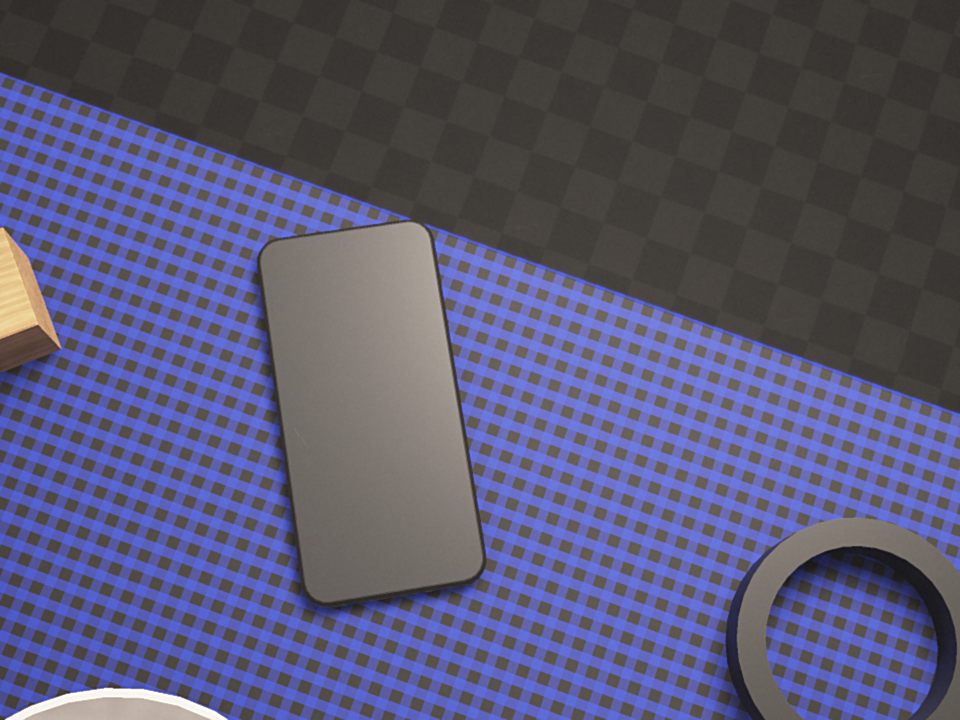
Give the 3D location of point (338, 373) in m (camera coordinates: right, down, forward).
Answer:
(-0.059, 0.006, 0.651)

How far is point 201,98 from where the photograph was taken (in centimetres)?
165.7

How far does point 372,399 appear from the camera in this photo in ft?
2.130

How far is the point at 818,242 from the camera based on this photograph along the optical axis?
5.402ft

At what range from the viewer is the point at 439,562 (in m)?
0.635

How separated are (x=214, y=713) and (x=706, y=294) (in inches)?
43.87

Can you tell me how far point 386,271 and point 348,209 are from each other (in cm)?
3.5

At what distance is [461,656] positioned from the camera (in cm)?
63.5

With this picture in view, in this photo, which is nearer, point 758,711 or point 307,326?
point 758,711

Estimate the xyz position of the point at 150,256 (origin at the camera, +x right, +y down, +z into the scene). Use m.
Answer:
(-0.140, -0.044, 0.668)

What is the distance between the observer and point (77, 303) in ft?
2.172

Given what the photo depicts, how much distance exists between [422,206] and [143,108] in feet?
1.023

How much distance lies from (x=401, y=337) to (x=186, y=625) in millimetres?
146

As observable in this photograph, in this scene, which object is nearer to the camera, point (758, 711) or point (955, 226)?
point (758, 711)

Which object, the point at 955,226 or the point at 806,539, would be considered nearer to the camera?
the point at 806,539

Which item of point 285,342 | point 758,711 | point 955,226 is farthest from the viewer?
point 955,226

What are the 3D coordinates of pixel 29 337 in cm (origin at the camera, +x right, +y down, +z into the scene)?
(-18.0, -0.9, 62.6)

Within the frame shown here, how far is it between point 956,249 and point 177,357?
1179mm

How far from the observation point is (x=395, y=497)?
64.0 cm

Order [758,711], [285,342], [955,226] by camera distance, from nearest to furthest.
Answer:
[758,711], [285,342], [955,226]

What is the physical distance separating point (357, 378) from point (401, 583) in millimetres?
86

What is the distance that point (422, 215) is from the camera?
163.7cm

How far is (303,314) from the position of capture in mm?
656
